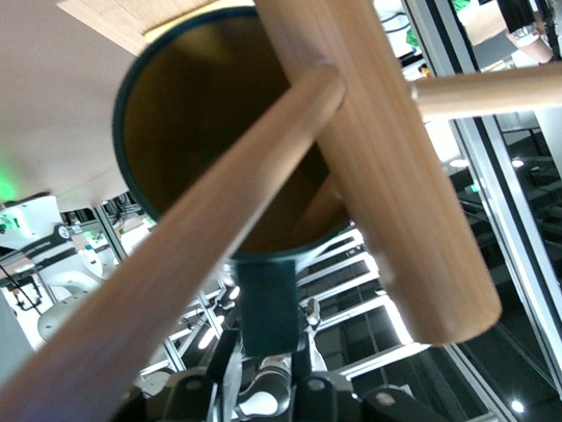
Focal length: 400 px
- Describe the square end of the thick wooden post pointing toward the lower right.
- The end is rounded, not square
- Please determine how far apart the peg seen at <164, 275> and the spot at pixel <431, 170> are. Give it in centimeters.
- 5.6 cm
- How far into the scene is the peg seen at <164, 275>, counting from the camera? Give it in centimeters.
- 5.3 cm
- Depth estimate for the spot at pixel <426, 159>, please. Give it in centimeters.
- 8.0 cm
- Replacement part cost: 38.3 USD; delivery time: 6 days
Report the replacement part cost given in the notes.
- The replacement part costs 38.3 USD.
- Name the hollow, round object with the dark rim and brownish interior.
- A mug or cup
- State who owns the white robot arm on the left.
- Can't tell from the photo
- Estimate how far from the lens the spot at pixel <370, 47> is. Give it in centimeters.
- 7.7 cm
